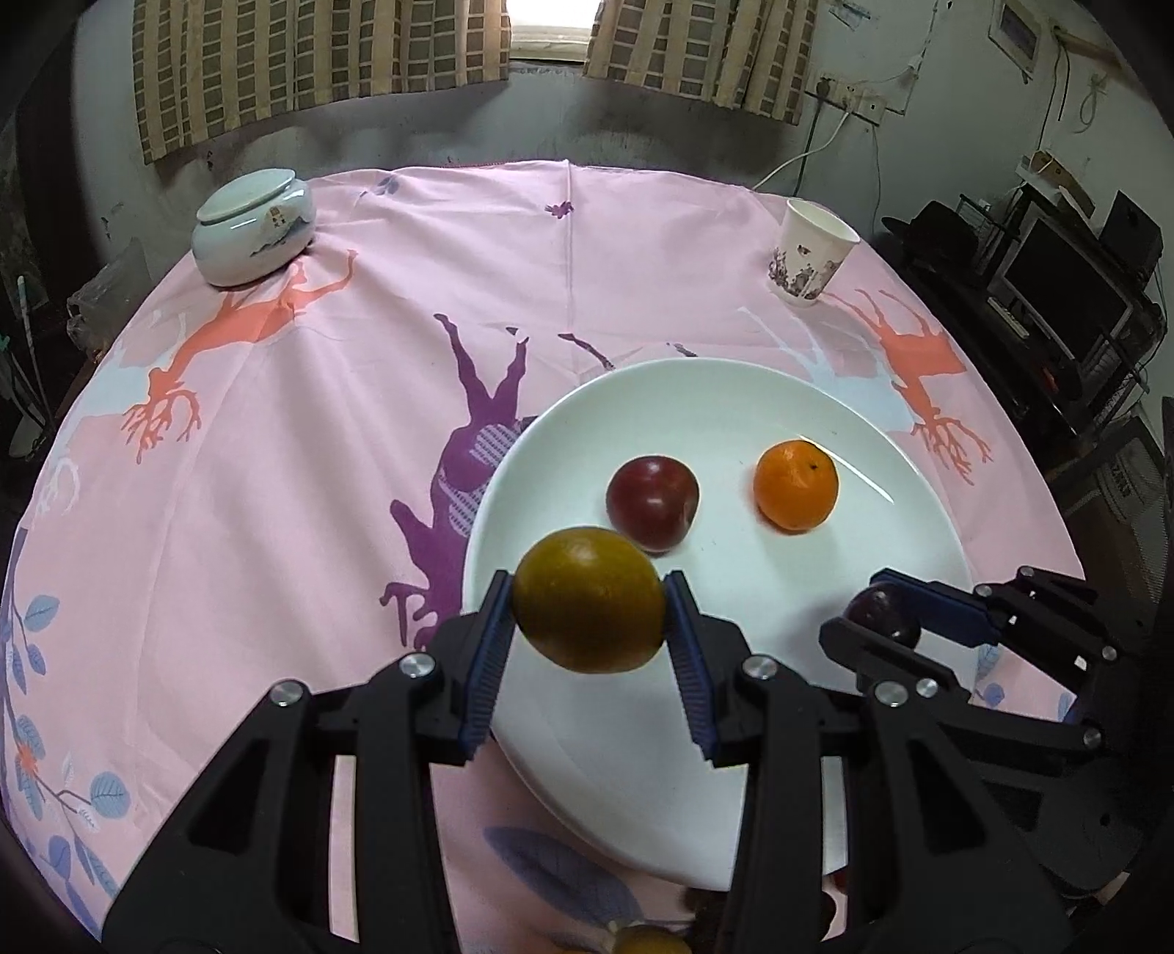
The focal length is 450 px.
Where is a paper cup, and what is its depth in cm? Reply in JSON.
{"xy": [811, 254], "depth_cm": 31.4}
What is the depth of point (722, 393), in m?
0.242
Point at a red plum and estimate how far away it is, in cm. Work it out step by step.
Position in the image: (651, 500)
Edge pixels: (610, 480), (692, 521)
Apparent size = √((692 − 610)² + (521 − 480)²) = 92 px
Real size ≈ 3.8 cm
Depth = focal length × real size ÷ apparent size = 450 × 3.8 ÷ 92 = 18.6 cm
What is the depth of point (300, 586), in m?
0.170
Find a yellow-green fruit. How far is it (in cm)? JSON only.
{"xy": [588, 599], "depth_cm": 10.2}
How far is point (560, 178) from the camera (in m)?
0.440
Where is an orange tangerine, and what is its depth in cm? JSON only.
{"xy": [795, 485], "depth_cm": 19.5}
